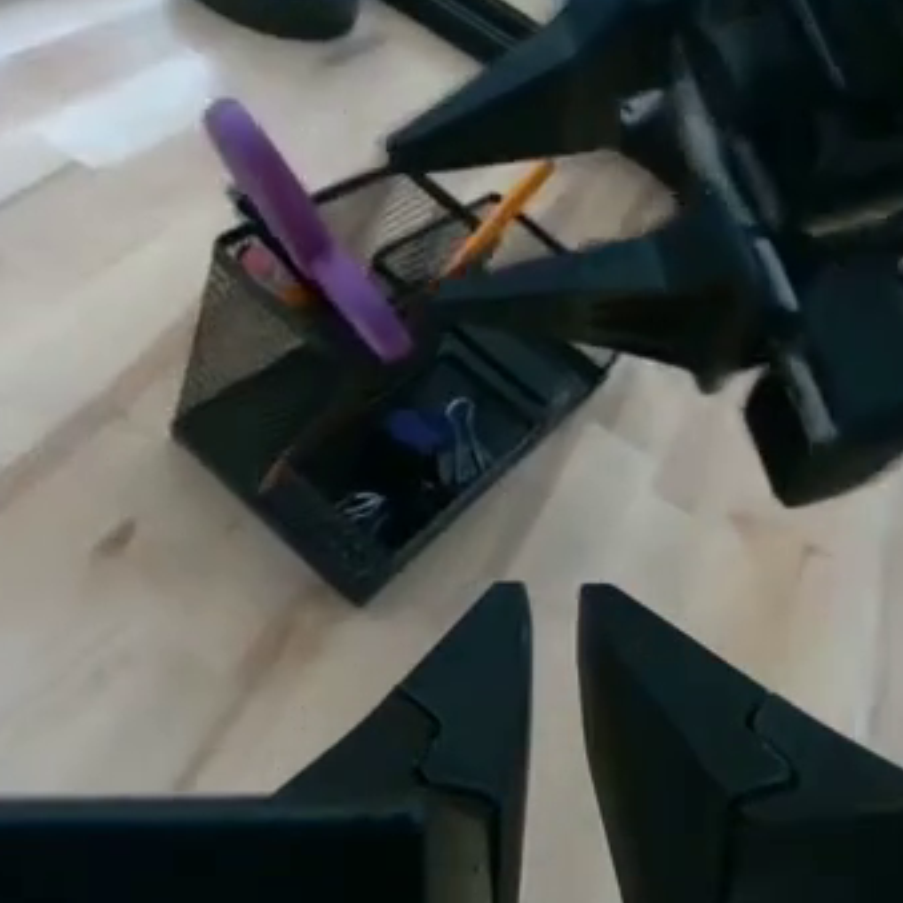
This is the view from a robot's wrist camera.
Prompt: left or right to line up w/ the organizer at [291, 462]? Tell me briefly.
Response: Left, no doubt.

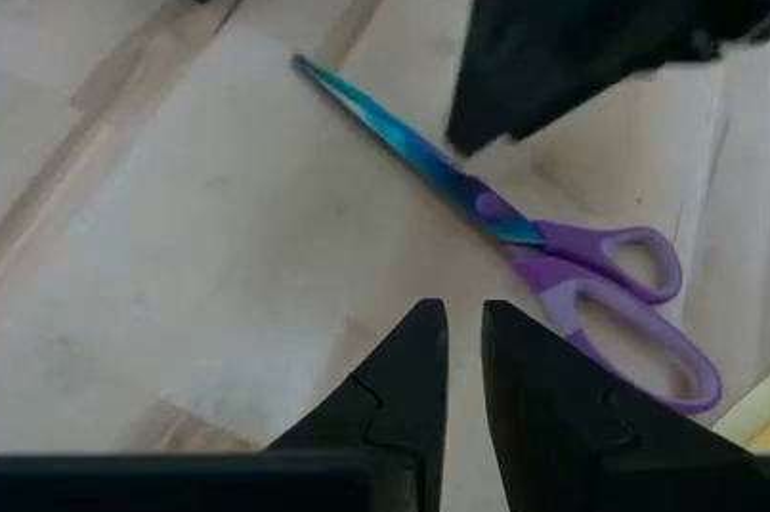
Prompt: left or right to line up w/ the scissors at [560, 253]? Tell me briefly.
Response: Right, no doubt.

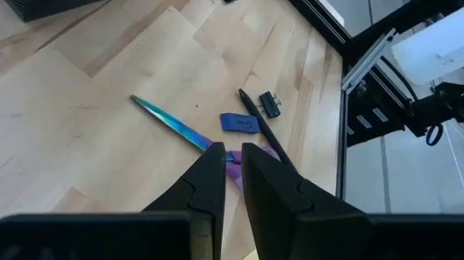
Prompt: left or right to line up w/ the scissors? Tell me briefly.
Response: Left, no doubt.

